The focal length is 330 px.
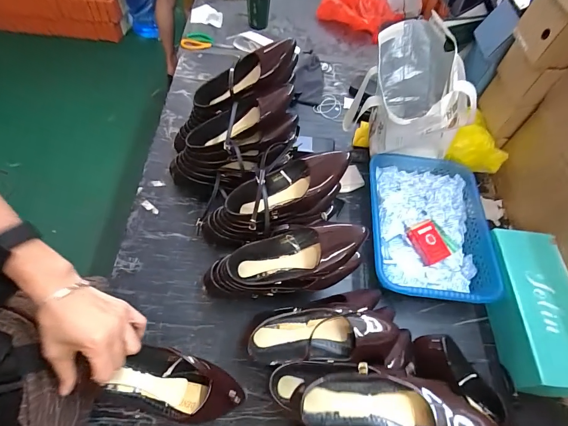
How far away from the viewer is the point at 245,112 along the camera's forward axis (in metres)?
0.673

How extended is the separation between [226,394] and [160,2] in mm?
2109

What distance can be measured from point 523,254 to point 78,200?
2.284 metres

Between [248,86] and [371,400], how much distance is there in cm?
58.2

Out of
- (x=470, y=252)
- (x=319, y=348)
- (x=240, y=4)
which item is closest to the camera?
(x=319, y=348)

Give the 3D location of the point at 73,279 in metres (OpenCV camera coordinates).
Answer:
(-0.243, 0.077, 0.375)

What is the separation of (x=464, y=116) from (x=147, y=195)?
0.705 meters

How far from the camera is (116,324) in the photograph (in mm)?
363

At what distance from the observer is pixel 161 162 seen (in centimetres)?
78.5

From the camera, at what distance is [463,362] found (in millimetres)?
551

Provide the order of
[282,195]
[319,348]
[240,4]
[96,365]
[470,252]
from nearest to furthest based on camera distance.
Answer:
1. [96,365]
2. [319,348]
3. [282,195]
4. [470,252]
5. [240,4]

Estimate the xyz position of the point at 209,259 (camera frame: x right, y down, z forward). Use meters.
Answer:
(-0.153, 0.094, 0.663)

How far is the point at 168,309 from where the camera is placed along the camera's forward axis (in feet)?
1.992

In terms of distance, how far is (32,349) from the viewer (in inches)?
14.68

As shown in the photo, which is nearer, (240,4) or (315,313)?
(315,313)

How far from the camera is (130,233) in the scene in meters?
0.692

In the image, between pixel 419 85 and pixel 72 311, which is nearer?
pixel 72 311

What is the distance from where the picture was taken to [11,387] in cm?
33.4

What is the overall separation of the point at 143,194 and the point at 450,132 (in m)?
0.705

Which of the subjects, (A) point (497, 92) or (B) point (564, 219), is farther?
(A) point (497, 92)

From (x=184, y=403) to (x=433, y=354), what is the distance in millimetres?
397

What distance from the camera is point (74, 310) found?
0.354 meters

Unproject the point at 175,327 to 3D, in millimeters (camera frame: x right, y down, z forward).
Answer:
(-199, 210, 597)
